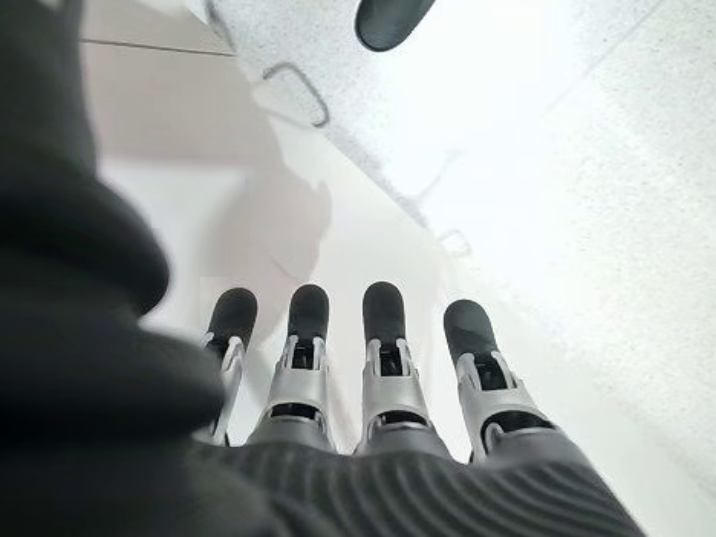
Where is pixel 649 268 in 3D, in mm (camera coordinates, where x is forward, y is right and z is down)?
(631, 372, 2)

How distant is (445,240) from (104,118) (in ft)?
1.598

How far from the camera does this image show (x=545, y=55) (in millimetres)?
542

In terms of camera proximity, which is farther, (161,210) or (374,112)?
(374,112)

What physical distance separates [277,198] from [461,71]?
366 mm

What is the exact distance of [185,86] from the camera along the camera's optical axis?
0.295 meters

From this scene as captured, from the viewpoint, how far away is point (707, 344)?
26.41 inches

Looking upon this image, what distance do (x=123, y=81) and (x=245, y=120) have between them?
0.122 meters

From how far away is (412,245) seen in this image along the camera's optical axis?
449mm

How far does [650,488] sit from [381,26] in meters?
0.540

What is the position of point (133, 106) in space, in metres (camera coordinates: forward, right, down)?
(0.218, -0.109, -0.079)

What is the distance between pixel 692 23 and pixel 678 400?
49.7 cm

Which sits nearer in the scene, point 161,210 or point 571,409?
point 161,210

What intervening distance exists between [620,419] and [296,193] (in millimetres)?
582

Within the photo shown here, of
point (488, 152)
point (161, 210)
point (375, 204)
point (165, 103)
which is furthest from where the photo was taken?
point (488, 152)

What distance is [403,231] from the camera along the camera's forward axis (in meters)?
0.455

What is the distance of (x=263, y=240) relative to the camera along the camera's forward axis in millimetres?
218

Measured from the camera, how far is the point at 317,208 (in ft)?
1.033

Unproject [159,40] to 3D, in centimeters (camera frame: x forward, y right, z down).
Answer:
(32.0, -13.9, -16.0)

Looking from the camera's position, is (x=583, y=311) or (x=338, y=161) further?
(x=583, y=311)

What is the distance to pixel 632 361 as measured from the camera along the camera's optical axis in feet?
2.240

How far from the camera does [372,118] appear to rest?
56.6 cm

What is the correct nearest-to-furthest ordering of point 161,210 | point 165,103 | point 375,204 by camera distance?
point 161,210 → point 165,103 → point 375,204
